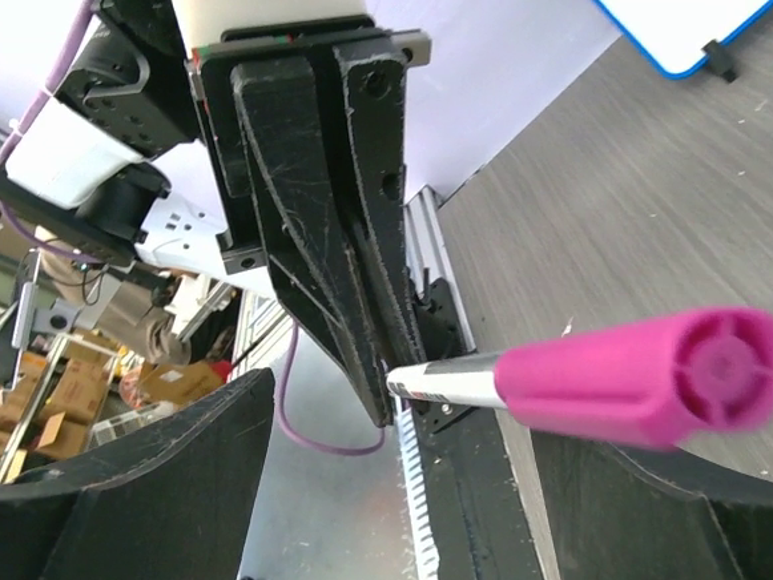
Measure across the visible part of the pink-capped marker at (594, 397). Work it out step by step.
Physical span ~ 1.2 cm
Endpoints: (582, 335), (603, 439)
Span in pixels = sqrt((603 - 582)**2 + (439 - 335)**2) = 106 px
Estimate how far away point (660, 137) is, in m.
0.496
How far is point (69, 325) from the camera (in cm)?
79.6
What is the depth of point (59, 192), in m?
0.398
